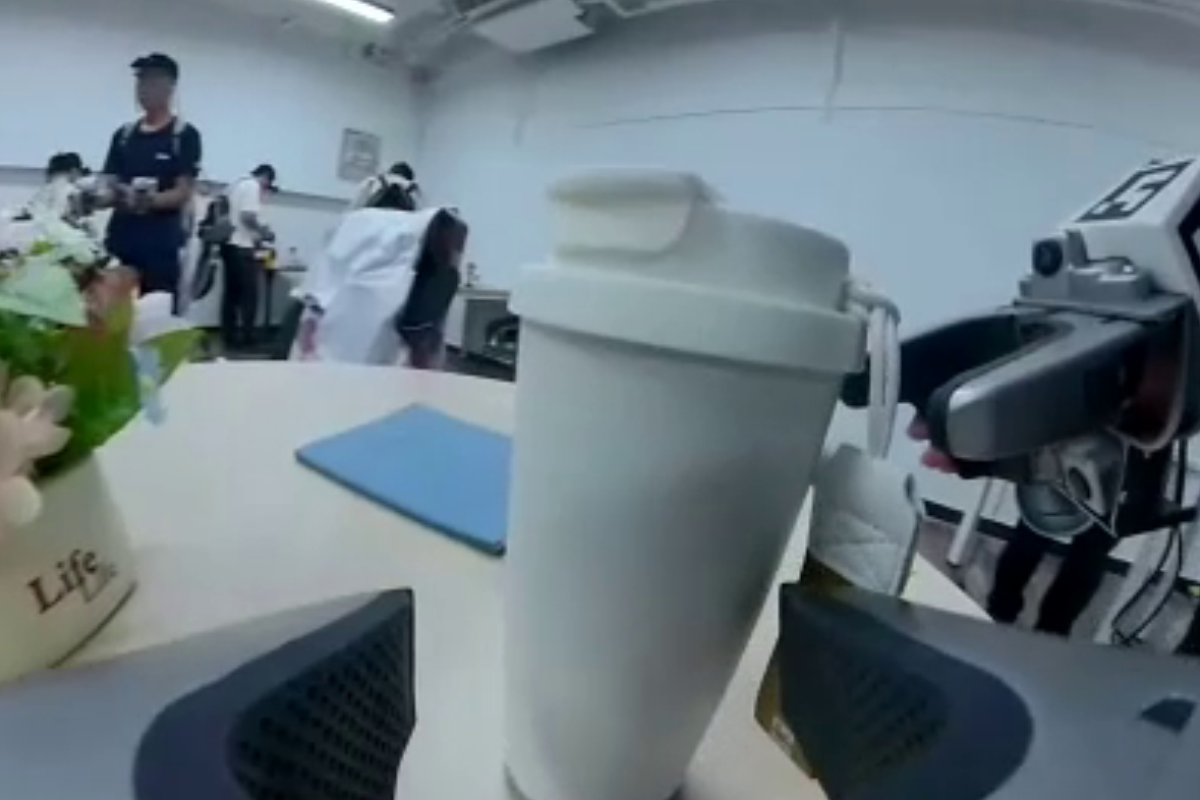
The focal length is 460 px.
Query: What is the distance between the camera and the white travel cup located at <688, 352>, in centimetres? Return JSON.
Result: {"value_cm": 7.9}
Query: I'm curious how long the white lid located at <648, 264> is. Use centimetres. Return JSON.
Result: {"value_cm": 6.1}
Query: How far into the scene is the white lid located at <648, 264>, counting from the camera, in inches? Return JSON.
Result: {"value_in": 3.2}
